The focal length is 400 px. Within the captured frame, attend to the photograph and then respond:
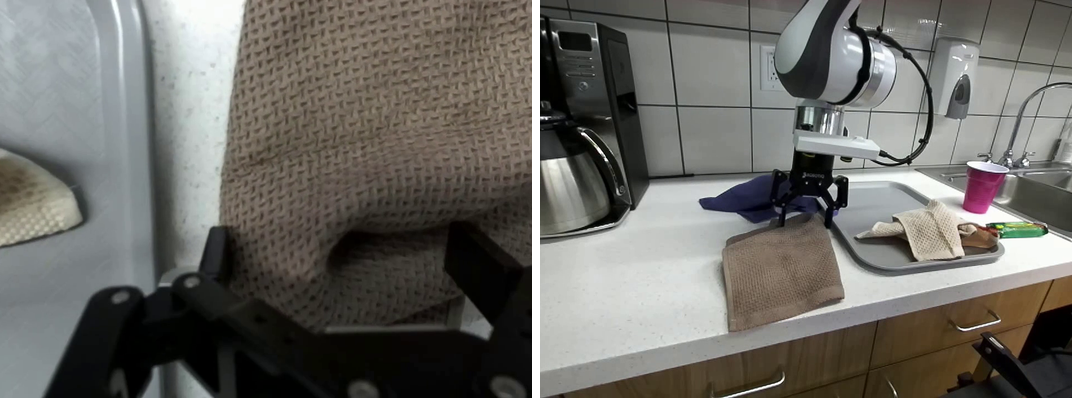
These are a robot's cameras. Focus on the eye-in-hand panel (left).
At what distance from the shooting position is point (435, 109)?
165 mm

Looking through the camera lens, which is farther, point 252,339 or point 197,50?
point 197,50

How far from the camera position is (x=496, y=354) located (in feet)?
0.254

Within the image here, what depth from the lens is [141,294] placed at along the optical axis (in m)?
0.107

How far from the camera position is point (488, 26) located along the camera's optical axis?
0.163m

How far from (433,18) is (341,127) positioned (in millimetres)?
54

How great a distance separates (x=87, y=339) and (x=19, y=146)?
10.9 cm

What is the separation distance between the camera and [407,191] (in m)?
0.146

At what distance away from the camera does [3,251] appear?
0.556 ft

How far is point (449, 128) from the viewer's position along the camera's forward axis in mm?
163

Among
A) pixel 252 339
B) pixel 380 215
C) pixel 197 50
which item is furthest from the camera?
pixel 197 50

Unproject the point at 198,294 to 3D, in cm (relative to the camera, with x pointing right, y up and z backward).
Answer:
(-1.8, -2.5, -10.6)

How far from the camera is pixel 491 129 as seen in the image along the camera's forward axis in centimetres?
16.1

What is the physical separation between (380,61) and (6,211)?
0.519 feet

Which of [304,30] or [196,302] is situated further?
[304,30]

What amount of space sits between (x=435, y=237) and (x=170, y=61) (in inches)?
5.18

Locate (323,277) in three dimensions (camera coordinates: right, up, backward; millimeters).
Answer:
(21, -29, -149)

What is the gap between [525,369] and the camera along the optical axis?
0.073 m

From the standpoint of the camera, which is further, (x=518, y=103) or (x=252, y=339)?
(x=518, y=103)

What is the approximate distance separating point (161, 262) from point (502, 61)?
0.551 feet

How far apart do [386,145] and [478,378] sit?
0.339ft

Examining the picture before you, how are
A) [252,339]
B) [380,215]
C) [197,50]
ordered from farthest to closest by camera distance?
[197,50] → [380,215] → [252,339]

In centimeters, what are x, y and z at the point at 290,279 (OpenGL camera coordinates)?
(0.9, -2.9, -14.7)
